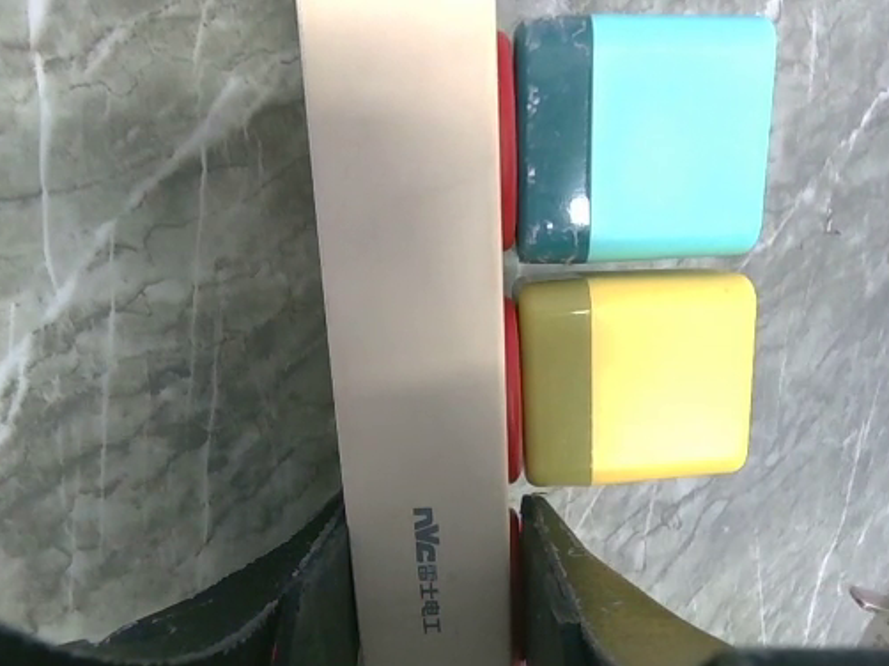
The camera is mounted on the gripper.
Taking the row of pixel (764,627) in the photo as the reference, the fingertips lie above it.
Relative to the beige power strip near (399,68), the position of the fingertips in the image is lower.
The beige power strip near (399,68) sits 3 in from the gripper's fingertips.
